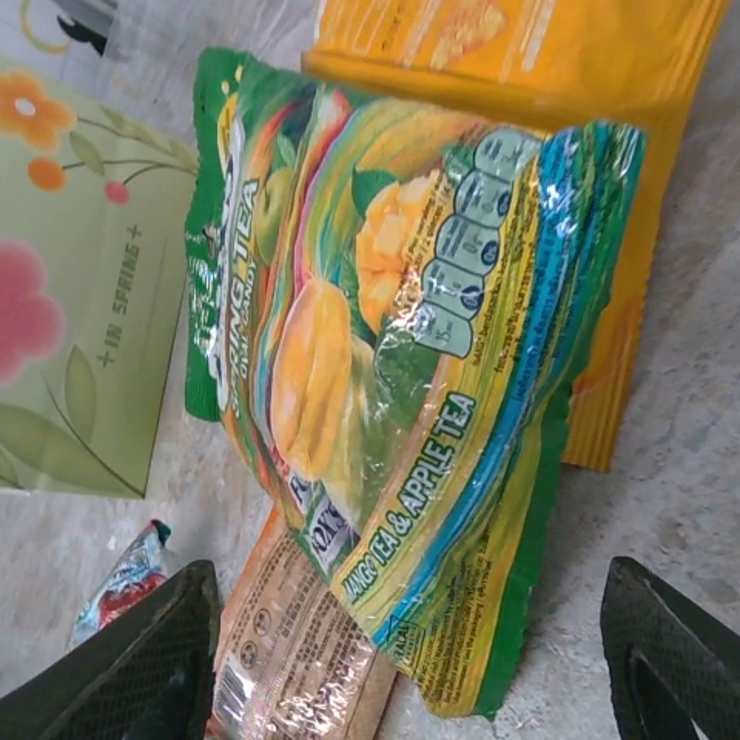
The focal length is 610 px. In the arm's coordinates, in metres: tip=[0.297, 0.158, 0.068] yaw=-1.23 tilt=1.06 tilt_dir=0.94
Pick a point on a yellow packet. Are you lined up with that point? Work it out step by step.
Yellow packet: at (552, 65)
Spot straight below the gripper: (600, 591)
Gap right in the image ≈ 0.028 m (as if seen from straight overhead; perspective puts the point's pixel left of the landing spot)
Gap up in the image ≈ 0.096 m
Image right, in the arm's axes = (cos(yaw), sin(yaw)) = (cos(-1.23), sin(-1.23)) = (0.334, -0.942)
Image up, in the arm's axes = (-sin(yaw), cos(yaw)) = (0.942, 0.334)
Move = gap right × image right + gap up × image up = 0.028 × (0.334, -0.942) + 0.096 × (0.942, 0.334) = (0.100, 0.006) m
Goal = tip + move = (0.297, 0.158) + (0.100, 0.006) = (0.397, 0.164) m
Distance to move = √(0.100² + 0.006²) = 0.100 m
Lined up (within 0.02 m)? 0.100 ≥ 0.02, so no
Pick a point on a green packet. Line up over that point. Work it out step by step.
Green packet: at (401, 261)
Spot straight below the gripper: (600, 591)
Gap right in the image ≈ 0.001 m
Gap up in the image ≈ 0.057 m
Image right, in the arm's axes = (cos(yaw), sin(yaw)) = (cos(-1.23), sin(-1.23)) = (0.334, -0.942)
Image up, in the arm's axes = (-sin(yaw), cos(yaw)) = (0.942, 0.334)
Move = gap right × image right + gap up × image up = 0.001 × (0.334, -0.942) + 0.057 × (0.942, 0.334) = (0.054, 0.018) m
Goal = tip + move = (0.297, 0.158) + (0.054, 0.018) = (0.351, 0.176) m
Distance to move = √(0.054² + 0.018²) = 0.057 m
Lined up already (within 0.02 m)? 0.057 ≥ 0.02, so no
